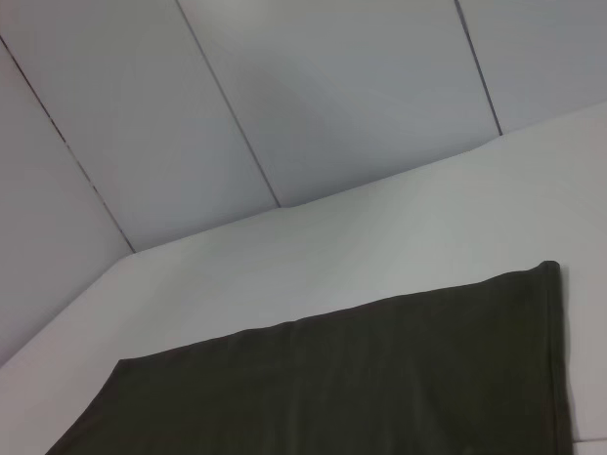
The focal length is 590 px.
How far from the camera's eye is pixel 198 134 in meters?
1.06

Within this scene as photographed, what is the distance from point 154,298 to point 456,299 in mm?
540

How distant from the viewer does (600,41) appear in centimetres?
77.2

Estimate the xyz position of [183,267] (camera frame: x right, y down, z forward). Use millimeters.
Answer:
(-204, 67, 1008)

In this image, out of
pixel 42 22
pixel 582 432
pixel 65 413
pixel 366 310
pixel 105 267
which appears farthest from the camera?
pixel 105 267

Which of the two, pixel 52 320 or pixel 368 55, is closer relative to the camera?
pixel 368 55

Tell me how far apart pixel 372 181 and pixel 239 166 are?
24.4 cm

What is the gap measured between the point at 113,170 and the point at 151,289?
1.003ft

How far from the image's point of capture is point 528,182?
0.70 m

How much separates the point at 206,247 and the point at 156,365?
37.4cm

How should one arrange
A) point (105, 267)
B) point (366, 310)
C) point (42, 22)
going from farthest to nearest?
point (105, 267)
point (42, 22)
point (366, 310)

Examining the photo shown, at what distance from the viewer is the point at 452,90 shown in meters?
0.87

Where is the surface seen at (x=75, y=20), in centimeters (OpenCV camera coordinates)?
(-38.8, -35.5, 102.7)

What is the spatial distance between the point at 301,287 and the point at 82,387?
30.1 centimetres

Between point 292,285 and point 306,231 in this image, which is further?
point 306,231

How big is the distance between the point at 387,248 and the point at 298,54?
382 millimetres

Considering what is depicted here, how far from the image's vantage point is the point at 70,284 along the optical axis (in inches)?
44.17

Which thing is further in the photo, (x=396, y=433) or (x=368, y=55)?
(x=368, y=55)

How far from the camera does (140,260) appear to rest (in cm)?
118.1

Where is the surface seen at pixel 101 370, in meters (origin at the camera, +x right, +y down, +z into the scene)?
(-0.259, 0.183, 0.767)

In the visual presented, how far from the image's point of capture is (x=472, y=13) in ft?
2.65

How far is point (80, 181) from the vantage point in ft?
3.87

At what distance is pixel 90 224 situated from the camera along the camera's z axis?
118.4cm
